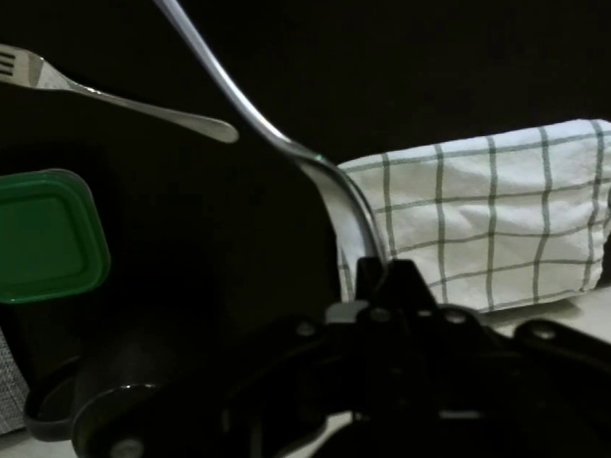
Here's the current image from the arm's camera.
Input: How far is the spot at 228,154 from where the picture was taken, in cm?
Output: 37.5
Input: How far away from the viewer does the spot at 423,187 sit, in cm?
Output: 39.7
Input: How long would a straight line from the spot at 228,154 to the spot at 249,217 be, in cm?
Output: 5.2
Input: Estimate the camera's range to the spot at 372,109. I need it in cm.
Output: 37.7
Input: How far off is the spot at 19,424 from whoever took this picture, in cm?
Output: 43.7
